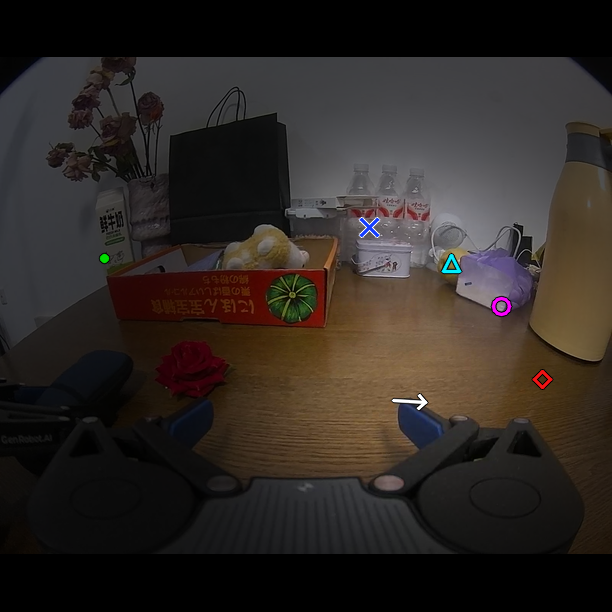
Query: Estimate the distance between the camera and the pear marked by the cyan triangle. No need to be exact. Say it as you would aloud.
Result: forty-five centimetres
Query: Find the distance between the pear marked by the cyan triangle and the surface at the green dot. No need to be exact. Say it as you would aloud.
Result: seventy-three centimetres
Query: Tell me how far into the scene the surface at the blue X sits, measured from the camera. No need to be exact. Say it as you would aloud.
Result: fifty-six centimetres
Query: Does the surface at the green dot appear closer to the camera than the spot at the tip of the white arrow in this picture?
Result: no
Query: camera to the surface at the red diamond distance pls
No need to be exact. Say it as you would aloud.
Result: twenty-two centimetres
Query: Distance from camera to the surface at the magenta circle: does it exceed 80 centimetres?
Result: no
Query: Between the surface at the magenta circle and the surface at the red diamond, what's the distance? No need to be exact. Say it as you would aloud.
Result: seventeen centimetres
